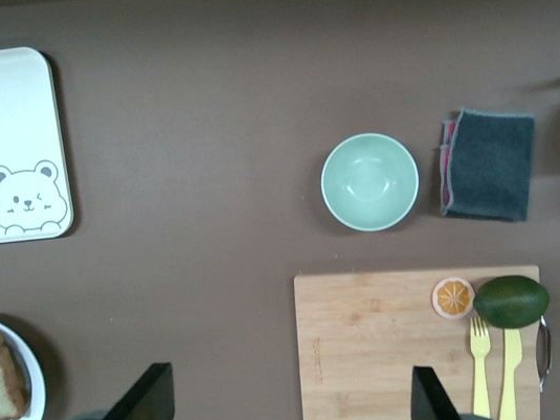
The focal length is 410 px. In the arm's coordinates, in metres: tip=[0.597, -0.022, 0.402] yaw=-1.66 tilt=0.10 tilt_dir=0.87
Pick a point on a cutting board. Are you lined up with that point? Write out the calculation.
Cutting board: pixel (367, 326)
Going straight down, the gripper lands at: (335, 253)
Offset right in the picture ≈ 0.045 m
Offset up in the picture ≈ -0.099 m
Picture right, in the arm's axes = (cos(yaw), sin(yaw)) = (cos(-1.66), sin(-1.66)) = (-0.089, -0.996)
Picture up, in the arm's axes = (-sin(yaw), cos(yaw)) = (0.996, -0.089)
Move = offset right · picture right + offset up · picture up = 0.045 · (-0.089, -0.996) + (-0.099) · (0.996, -0.089) = (-0.103, -0.036) m
Target = tip + move = (0.597, -0.022) + (-0.103, -0.036) = (0.494, -0.058) m
Distance to move = √((-0.103)² + (-0.036)²) = 0.109 m
Lined up (within 0.02 m)? 0.109 ≥ 0.02, so no
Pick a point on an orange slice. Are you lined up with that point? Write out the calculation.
Orange slice: pixel (453, 293)
Going straight down, the gripper lands at: (335, 253)
Offset right in the picture ≈ 0.159 m
Offset up in the picture ≈ -0.053 m
Picture right, in the arm's axes = (cos(yaw), sin(yaw)) = (cos(-1.66), sin(-1.66)) = (-0.089, -0.996)
Picture up, in the arm's axes = (-sin(yaw), cos(yaw)) = (0.996, -0.089)
Move = offset right · picture right + offset up · picture up = 0.159 · (-0.089, -0.996) + (-0.053) · (0.996, -0.089) = (-0.067, -0.154) m
Target = tip + move = (0.597, -0.022) + (-0.067, -0.154) = (0.530, -0.176) m
Distance to move = √((-0.067)² + (-0.154)²) = 0.168 m
Lined up (within 0.02 m)? 0.168 ≥ 0.02, so no
